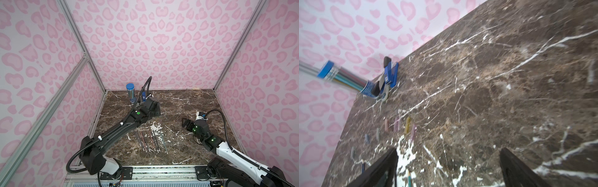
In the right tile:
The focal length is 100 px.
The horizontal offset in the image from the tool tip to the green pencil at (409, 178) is 95 millimeters to the left.
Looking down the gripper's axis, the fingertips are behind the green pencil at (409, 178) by 81 millimeters.
